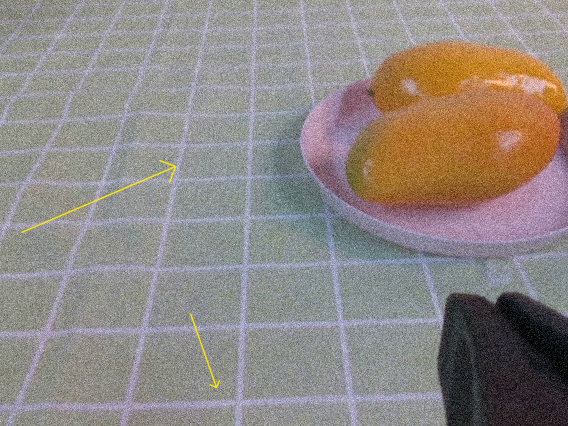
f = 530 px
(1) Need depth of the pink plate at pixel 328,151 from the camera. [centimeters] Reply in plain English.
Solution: I'd estimate 35.7 centimetres.
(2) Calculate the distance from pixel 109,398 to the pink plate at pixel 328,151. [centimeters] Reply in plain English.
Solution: ~20.3 centimetres
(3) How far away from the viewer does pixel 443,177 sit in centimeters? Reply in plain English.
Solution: Around 27.7 centimetres.
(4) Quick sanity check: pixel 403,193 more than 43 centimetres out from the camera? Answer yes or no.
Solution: No
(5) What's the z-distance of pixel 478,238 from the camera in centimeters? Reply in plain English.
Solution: Around 29.4 centimetres.
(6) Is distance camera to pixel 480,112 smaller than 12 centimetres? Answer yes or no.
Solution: No
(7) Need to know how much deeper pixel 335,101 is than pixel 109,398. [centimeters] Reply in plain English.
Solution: The gap is 13.7 centimetres.
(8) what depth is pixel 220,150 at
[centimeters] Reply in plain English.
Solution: Somewhere near 36.9 centimetres.
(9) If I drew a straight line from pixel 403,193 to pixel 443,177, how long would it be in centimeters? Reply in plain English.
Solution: approx 2.2 centimetres
